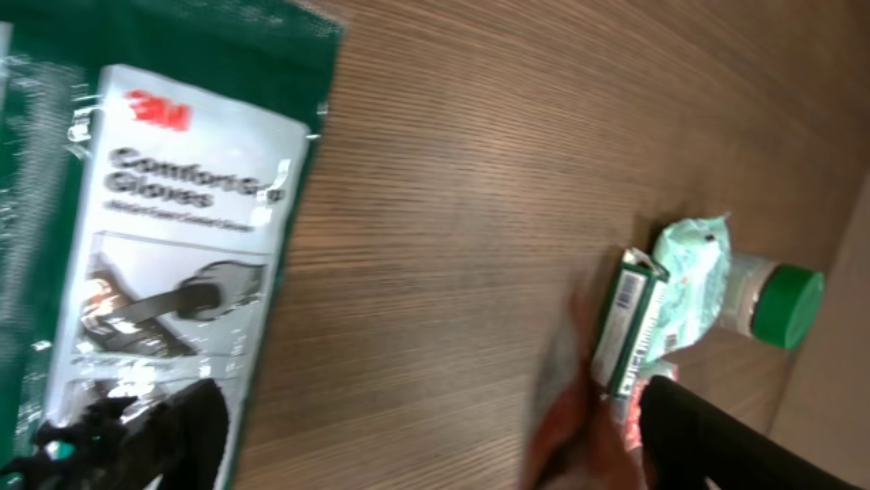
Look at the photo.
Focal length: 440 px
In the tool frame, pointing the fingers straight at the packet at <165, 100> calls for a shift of 8 cm left and 5 cm up.
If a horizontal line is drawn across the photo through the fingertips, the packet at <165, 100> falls above it.
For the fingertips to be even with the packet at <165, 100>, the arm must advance 6 cm.
